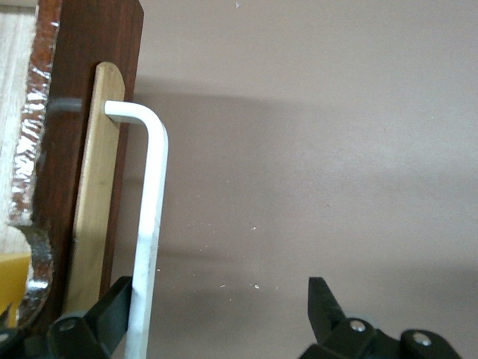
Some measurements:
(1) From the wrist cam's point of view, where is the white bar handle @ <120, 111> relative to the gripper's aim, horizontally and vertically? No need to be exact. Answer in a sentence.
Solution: Jog 0.05m left and 0.10m up.
